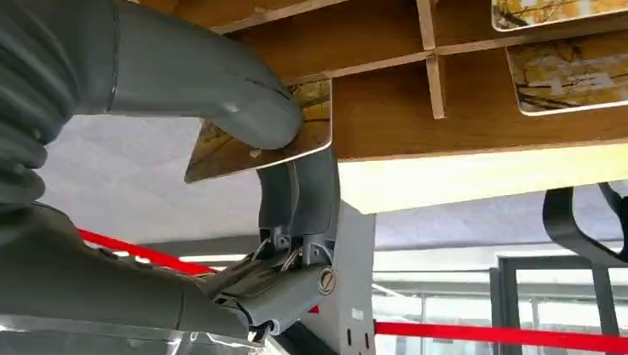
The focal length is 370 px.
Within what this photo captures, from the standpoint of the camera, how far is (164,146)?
83.35 inches

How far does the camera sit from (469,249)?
3064 millimetres

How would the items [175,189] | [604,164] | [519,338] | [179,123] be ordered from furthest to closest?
[175,189]
[179,123]
[519,338]
[604,164]

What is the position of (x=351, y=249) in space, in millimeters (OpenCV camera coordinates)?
(122, 237, 1216)

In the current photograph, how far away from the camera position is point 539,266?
2.851 m

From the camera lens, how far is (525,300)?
3.068m

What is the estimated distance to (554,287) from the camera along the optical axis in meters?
2.912

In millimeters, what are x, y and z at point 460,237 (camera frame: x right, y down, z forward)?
(1136, 467, 2895)

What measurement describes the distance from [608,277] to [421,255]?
128.9cm

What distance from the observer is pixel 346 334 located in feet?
3.513

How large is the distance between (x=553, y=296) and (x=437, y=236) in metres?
1.035

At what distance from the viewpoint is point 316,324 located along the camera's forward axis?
111.4 cm

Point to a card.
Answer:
(315, 124)

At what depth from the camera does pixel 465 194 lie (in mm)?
491

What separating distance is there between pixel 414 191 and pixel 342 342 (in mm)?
719

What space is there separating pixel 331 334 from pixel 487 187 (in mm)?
770

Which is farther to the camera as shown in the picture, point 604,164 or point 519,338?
point 519,338
